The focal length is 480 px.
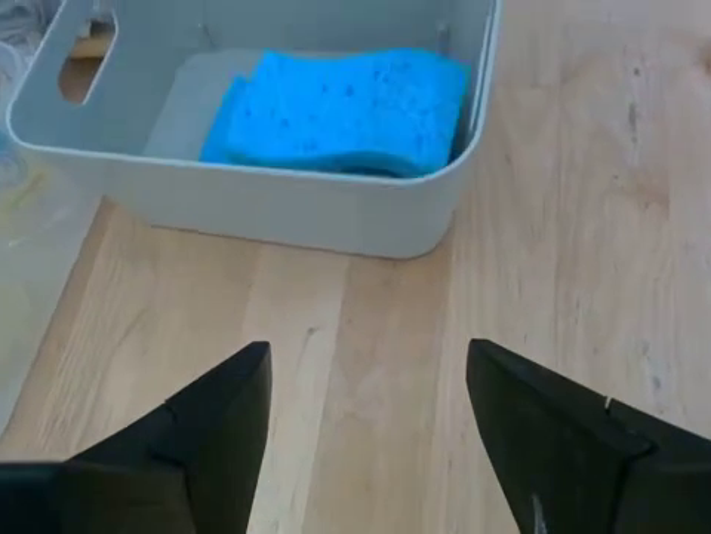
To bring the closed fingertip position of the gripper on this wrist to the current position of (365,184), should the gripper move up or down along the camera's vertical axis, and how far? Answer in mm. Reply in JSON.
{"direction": "up", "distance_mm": 48}

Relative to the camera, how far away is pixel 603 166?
23.6 centimetres

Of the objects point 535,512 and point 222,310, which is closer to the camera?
point 535,512

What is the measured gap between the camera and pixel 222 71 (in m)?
0.292

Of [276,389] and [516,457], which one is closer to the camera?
[516,457]

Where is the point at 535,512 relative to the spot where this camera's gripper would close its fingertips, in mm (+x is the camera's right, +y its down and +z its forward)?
(28, 21, -29)

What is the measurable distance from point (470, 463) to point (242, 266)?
0.452ft

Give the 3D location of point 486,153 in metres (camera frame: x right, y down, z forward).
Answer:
(0.065, -0.057, 0.247)

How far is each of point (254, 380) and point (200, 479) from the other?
0.026 m

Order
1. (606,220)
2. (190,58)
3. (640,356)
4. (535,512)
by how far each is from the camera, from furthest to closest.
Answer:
1. (190,58)
2. (606,220)
3. (640,356)
4. (535,512)

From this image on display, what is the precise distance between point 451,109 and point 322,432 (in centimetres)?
15.2

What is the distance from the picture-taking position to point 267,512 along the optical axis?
0.194 meters

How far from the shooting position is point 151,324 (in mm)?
233

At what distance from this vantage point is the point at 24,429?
8.66 inches

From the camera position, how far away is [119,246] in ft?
0.832

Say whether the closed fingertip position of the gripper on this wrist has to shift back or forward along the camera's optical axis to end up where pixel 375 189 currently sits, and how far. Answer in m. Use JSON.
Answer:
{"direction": "forward", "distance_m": 0.059}

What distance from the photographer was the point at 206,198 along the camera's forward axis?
7.83 inches

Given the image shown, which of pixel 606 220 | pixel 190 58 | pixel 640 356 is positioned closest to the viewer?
pixel 640 356

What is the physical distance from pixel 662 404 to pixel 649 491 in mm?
164

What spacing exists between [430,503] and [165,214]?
6.87 inches

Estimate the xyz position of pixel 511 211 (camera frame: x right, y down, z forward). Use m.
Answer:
(0.074, -0.026, 0.234)

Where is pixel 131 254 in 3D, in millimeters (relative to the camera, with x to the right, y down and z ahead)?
(-122, -7, 251)

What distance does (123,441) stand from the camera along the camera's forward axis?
61 mm

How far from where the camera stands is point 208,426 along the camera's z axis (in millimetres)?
66

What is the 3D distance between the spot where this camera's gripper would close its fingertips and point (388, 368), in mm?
105

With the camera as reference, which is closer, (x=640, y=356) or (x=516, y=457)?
(x=516, y=457)

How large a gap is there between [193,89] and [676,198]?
0.863 ft
